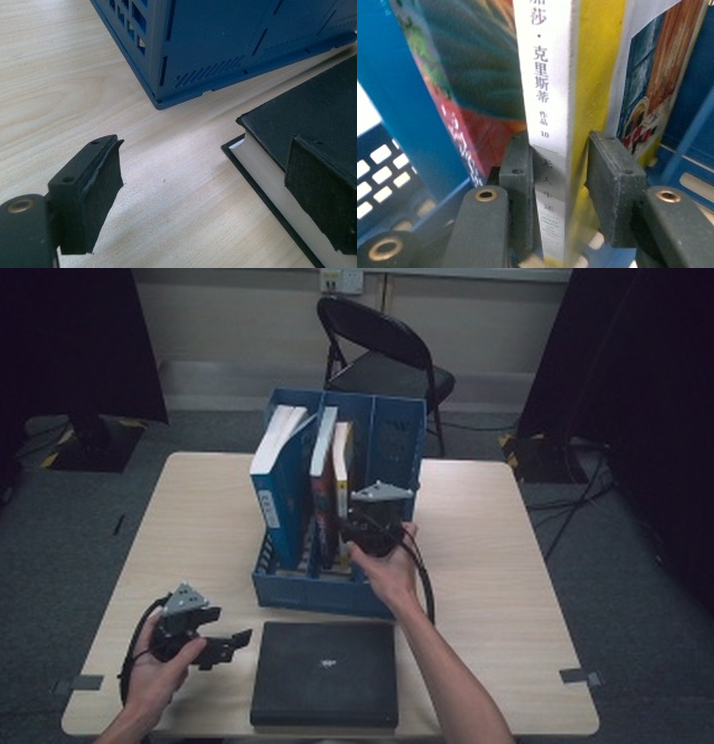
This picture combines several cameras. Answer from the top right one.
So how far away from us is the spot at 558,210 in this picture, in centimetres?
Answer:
10.9 cm
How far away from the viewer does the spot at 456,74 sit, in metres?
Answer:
0.085 m
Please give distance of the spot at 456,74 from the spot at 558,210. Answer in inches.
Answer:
2.6 in
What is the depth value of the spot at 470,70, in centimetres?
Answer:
8.8 cm
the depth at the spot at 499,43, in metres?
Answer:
0.092 m
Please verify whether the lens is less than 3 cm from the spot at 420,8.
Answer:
no
